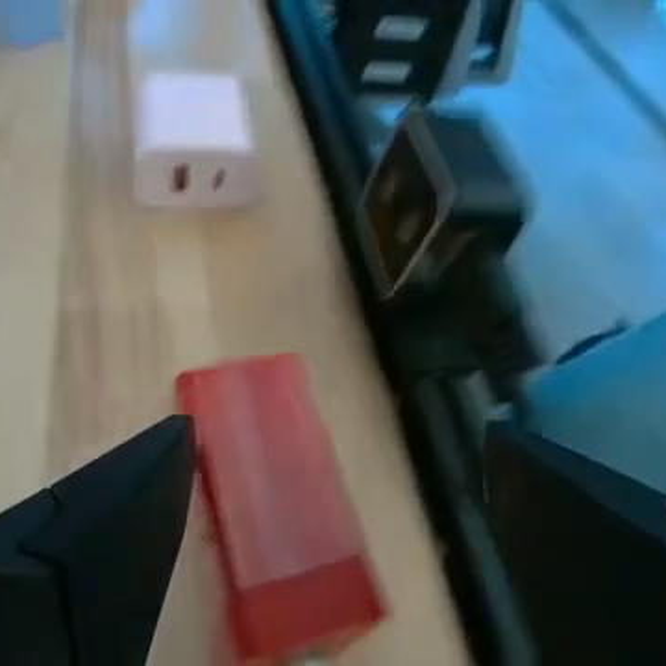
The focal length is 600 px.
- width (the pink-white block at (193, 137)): 1.5 inches.
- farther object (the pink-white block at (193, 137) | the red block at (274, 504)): The pink-white block.
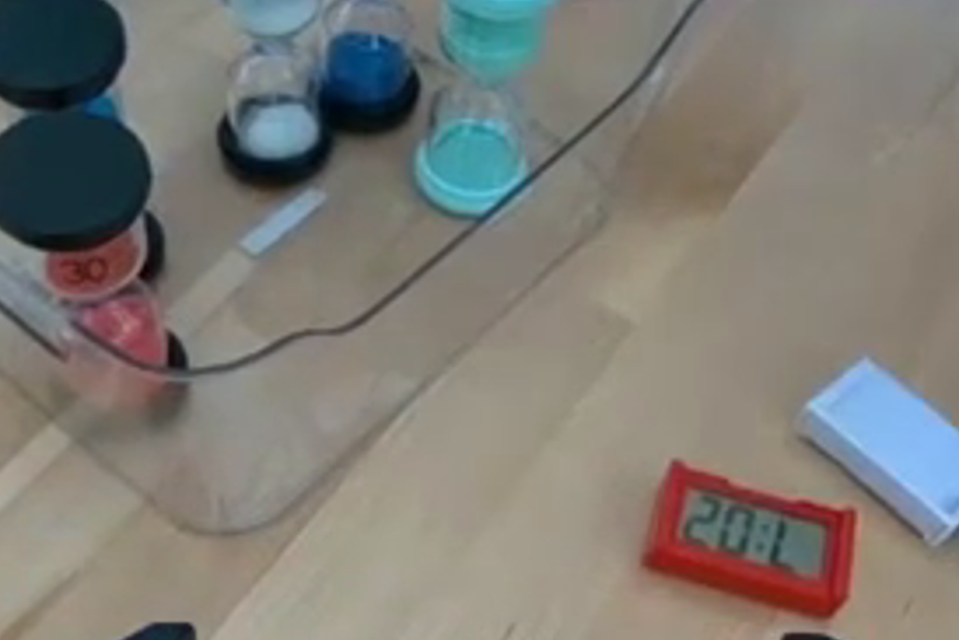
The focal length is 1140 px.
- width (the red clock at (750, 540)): 1.5 inches.
